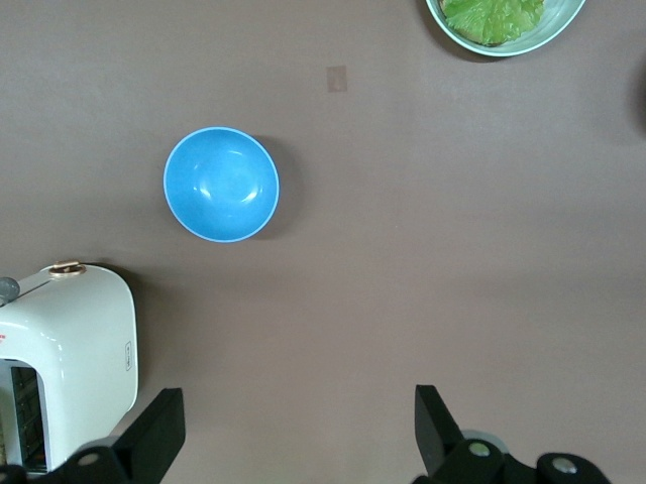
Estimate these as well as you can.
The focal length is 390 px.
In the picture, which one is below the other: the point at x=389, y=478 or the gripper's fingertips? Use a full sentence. In the picture, the point at x=389, y=478 is below the gripper's fingertips.
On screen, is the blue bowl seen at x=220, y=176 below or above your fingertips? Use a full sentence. In the image, the blue bowl seen at x=220, y=176 is above the fingertips.
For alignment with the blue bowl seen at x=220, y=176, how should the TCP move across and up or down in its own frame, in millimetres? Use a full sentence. Move the gripper 124 mm to the left and 121 mm up.
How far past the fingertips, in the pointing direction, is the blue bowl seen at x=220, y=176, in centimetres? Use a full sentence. The fingertips would draw level with the blue bowl seen at x=220, y=176 after a forward move of 34.1 cm.
